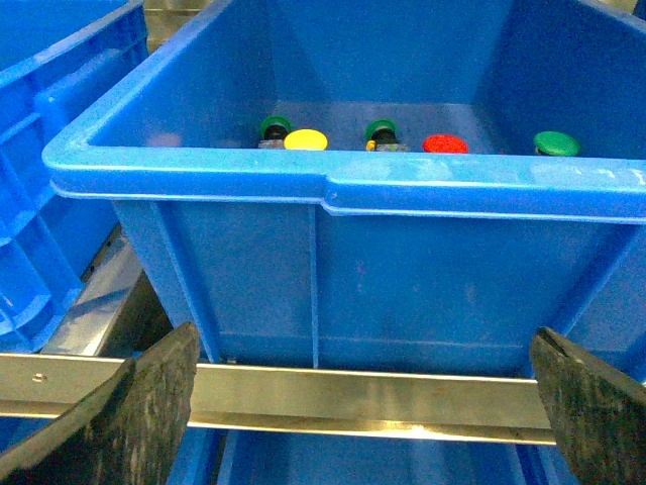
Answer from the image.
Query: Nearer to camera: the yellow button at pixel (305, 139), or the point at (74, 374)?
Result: point at (74, 374)
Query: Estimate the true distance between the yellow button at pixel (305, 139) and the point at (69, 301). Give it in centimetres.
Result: 26.3
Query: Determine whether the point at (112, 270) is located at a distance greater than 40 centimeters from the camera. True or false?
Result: False.
